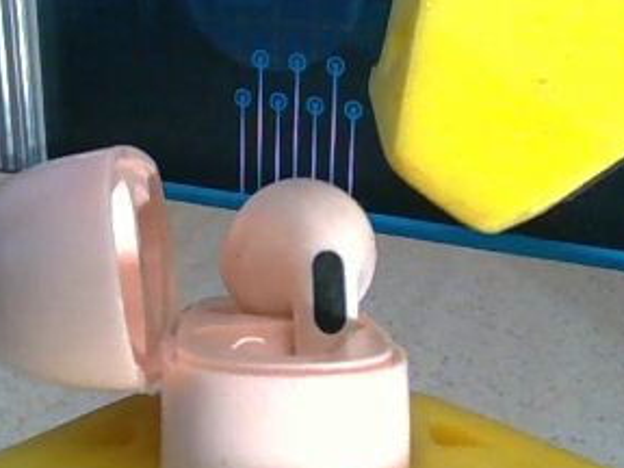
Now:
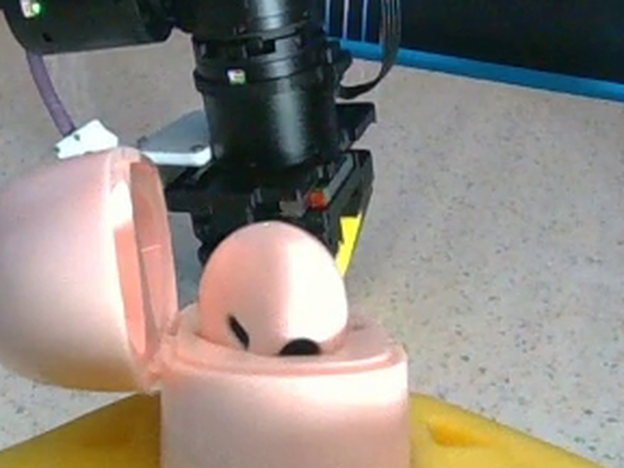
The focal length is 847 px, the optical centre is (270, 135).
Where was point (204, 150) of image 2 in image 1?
hidden
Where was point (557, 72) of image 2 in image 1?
[523, 235]
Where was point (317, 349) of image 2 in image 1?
on the gripper
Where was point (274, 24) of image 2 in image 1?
hidden
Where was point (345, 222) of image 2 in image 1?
hidden
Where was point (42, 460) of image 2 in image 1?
on the gripper
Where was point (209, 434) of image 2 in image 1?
moved
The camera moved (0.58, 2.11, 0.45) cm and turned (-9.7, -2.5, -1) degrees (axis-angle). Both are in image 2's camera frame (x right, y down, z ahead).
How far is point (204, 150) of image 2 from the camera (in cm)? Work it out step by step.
In image 1: hidden, so can't triangulate
Estimated depth ≈ 37.6 cm
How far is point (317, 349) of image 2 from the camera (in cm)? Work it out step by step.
In image 1: it moves with the camera, so can't triangulate
Estimated depth ≈ 6.5 cm
